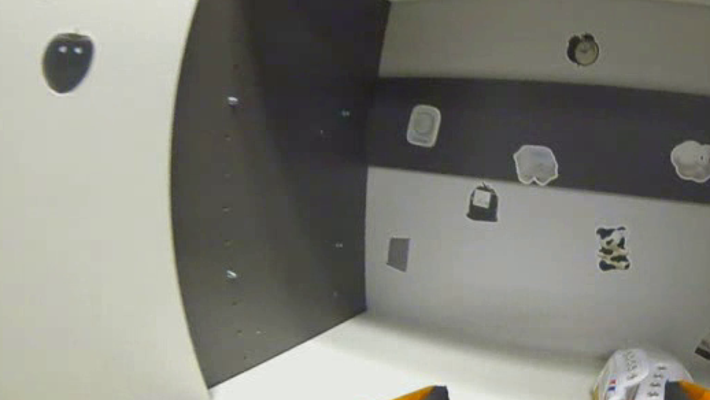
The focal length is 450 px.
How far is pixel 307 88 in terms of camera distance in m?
0.426

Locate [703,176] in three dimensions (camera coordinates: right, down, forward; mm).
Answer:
(319, -26, 311)

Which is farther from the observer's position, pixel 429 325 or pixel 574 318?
pixel 429 325

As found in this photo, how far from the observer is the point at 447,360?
43.1cm

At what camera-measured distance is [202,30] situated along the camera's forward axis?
0.992 ft

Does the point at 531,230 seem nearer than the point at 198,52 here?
No

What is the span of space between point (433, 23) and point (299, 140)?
21.7cm

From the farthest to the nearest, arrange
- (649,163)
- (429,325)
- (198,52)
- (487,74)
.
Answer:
1. (429,325)
2. (487,74)
3. (649,163)
4. (198,52)

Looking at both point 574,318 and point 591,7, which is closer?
point 591,7

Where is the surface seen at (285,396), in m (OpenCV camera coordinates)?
(-0.082, 0.196, 0.368)

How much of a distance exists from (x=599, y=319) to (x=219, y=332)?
38.0 centimetres

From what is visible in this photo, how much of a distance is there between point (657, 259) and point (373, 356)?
31.9 cm

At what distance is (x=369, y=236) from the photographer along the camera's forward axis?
55.9 cm

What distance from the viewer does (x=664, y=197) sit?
0.340 metres

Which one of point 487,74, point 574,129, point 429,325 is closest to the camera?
point 574,129

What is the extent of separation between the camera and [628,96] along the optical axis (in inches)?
13.82

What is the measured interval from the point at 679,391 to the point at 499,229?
0.357 meters

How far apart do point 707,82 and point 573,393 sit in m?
0.372

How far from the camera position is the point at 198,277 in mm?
347

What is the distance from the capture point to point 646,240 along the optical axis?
0.354 m

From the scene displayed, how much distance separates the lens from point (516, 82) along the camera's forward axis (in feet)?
1.385

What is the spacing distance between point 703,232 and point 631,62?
0.210 metres

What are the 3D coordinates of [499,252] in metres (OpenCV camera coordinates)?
(0.155, 0.066, 0.455)
